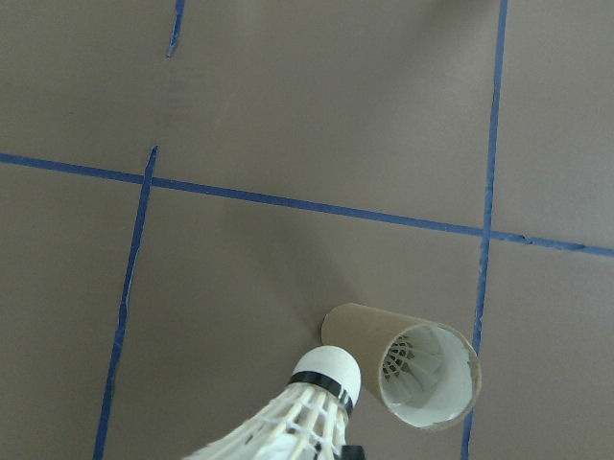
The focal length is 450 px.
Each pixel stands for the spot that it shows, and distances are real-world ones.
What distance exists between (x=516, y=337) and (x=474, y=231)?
5.24 inches

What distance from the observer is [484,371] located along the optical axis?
51.7cm

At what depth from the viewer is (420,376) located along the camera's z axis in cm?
33.6

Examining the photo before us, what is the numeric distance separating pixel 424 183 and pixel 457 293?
134 millimetres

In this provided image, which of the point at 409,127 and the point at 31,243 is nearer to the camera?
the point at 31,243

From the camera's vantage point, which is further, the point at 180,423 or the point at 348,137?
the point at 348,137

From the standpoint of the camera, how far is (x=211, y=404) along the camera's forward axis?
0.478m

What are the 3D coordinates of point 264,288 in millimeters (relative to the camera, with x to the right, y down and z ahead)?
(-47, 56, 496)

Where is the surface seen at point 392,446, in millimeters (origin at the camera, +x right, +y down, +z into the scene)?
(95, 229, 496)

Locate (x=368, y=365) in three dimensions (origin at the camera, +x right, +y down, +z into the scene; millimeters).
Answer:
(43, 89, 314)

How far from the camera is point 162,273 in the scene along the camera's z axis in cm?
48.5

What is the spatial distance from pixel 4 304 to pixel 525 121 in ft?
2.044

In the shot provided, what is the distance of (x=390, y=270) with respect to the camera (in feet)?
1.689

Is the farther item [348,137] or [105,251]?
[348,137]

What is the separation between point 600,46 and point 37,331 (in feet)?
2.444

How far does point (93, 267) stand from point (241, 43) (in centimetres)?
29.9

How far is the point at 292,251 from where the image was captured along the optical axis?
0.504 m

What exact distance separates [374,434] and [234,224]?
0.277 metres

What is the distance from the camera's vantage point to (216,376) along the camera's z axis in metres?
0.482

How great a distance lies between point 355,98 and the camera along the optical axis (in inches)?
20.83

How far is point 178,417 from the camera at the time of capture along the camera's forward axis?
1.553 feet
